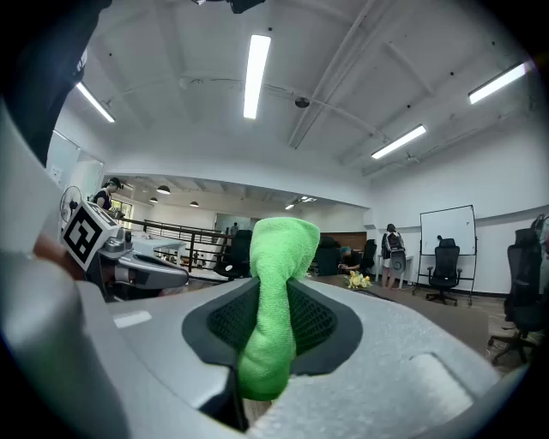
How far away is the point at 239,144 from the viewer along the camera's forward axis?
277.4cm

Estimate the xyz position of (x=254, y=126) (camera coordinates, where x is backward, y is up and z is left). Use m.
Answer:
(-2.640, 2.029, 0.483)

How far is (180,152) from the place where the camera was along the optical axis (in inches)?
96.80

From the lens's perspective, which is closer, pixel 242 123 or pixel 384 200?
pixel 242 123

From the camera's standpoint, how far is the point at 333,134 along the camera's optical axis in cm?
253.4

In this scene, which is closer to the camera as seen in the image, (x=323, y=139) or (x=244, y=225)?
(x=323, y=139)

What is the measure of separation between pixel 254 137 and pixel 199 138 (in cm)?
133.8

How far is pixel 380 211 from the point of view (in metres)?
3.232

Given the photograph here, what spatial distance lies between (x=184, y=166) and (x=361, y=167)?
4.763m

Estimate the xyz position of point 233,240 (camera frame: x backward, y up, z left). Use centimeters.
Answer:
(-244.3, -51.4, 81.3)

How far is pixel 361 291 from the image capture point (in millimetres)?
589

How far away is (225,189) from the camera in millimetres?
4737

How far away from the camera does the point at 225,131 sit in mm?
2726

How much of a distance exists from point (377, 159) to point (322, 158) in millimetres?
1525

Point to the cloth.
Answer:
(277,300)

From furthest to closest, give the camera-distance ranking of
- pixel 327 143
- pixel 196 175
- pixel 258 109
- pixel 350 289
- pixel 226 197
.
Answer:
1. pixel 226 197
2. pixel 327 143
3. pixel 196 175
4. pixel 258 109
5. pixel 350 289

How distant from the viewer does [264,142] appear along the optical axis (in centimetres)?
291.3

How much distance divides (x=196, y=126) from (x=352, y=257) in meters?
4.963
